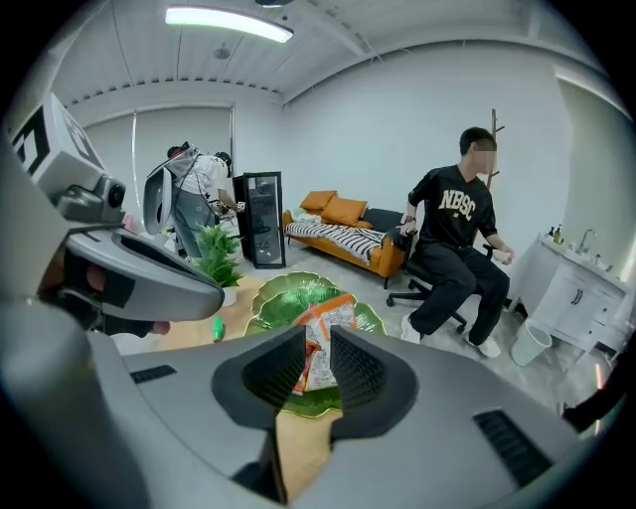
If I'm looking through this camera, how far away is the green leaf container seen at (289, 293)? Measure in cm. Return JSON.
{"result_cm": 22.7}

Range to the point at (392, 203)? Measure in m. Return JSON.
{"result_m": 1.635}

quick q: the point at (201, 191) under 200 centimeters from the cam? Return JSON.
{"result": true}

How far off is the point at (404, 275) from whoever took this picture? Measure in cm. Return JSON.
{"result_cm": 153.5}

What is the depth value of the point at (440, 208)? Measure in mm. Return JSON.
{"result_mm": 701}

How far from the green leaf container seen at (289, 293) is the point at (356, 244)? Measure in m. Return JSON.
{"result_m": 1.284}

